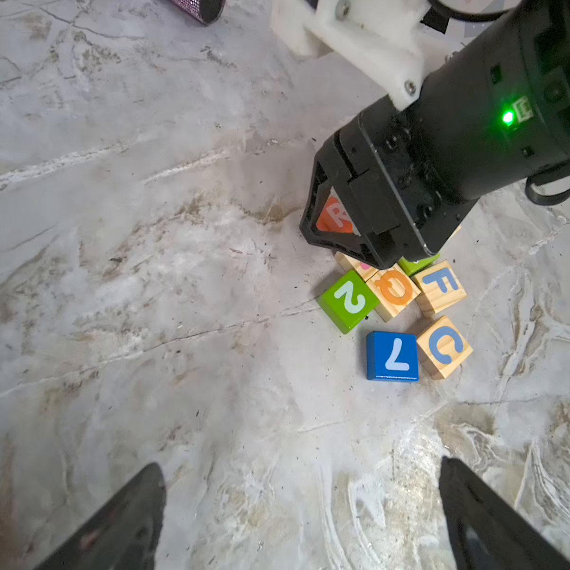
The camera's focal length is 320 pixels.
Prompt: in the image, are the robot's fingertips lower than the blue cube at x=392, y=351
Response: Yes

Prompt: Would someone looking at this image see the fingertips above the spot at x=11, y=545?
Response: Yes

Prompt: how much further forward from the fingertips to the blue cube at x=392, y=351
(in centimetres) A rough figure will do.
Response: 11 cm

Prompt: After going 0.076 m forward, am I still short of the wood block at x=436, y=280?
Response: Yes

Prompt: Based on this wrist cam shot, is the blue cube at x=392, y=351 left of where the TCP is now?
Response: No

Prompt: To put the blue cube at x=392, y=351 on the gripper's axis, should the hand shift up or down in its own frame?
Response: Down

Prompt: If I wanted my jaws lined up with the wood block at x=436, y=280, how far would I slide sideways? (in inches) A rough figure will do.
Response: 4 in right

